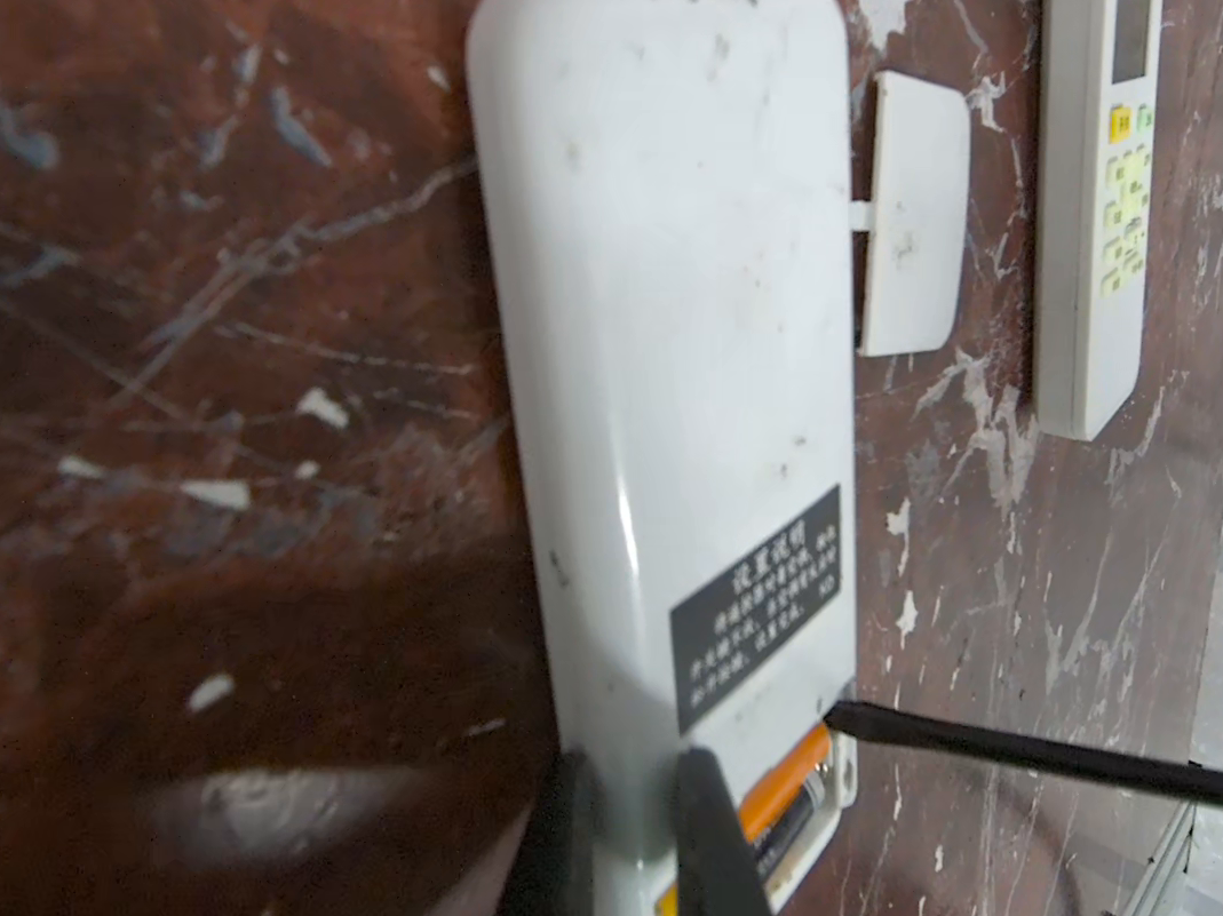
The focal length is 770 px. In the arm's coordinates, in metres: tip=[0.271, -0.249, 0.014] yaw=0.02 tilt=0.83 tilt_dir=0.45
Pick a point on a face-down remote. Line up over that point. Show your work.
Face-down remote: pixel (661, 245)
Spot straight below the gripper: (632, 803)
Gap right in the picture ≈ 0.000 m
Gap up in the picture ≈ 0.063 m
Picture right, in the arm's axes = (cos(yaw), sin(yaw)) = (cos(0.02), sin(0.02)) = (1.000, 0.020)
Picture up, in the arm's axes = (-sin(yaw), cos(yaw)) = (-0.020, 1.000)
Move = gap right × picture right + gap up × picture up = 0.000 × (1.000, 0.020) + 0.063 × (-0.020, 1.000) = (-0.001, 0.063) m
Target = tip + move = (0.271, -0.249) + (-0.001, 0.063) = (0.270, -0.186) m
Distance to move = √((-0.001)² + 0.063²) = 0.063 m
Lined up to begin with (within 0.02 m)? 0.063 ≥ 0.02, so no
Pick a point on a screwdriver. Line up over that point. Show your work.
Screwdriver: pixel (1098, 765)
Spot straight below the gripper: (632, 803)
Gap right in the picture ≈ 0.062 m
Gap up in the picture ≈ -0.009 m (measured in the arm's xy plane; from this camera angle, the point appears above the landing spot)
Picture right, in the arm's axes = (cos(yaw), sin(yaw)) = (cos(0.02), sin(0.02)) = (1.000, 0.020)
Picture up, in the arm's axes = (-sin(yaw), cos(yaw)) = (-0.020, 1.000)
Move = gap right × picture right + gap up × picture up = 0.062 × (1.000, 0.020) + (-0.009) × (-0.020, 1.000) = (0.062, -0.008) m
Target = tip + move = (0.271, -0.249) + (0.062, -0.008) = (0.333, -0.257) m
Distance to move = √(0.062² + (-0.008)²) = 0.063 m
Lined up to begin with (within 0.02 m)? 0.063 ≥ 0.02, so no
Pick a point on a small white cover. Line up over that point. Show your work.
Small white cover: pixel (913, 210)
Spot straight below the gripper: (632, 803)
Gap right in the picture ≈ 0.082 m
Gap up in the picture ≈ 0.067 m
Picture right, in the arm's axes = (cos(yaw), sin(yaw)) = (cos(0.02), sin(0.02)) = (1.000, 0.020)
Picture up, in the arm's axes = (-sin(yaw), cos(yaw)) = (-0.020, 1.000)
Move = gap right × picture right + gap up × picture up = 0.082 × (1.000, 0.020) + 0.067 × (-0.020, 1.000) = (0.081, 0.069) m
Target = tip + move = (0.271, -0.249) + (0.081, 0.069) = (0.352, -0.180) m
Distance to move = √(0.081² + 0.069²) = 0.106 m
Lined up to begin with (within 0.02 m)? 0.106 ≥ 0.02, so no
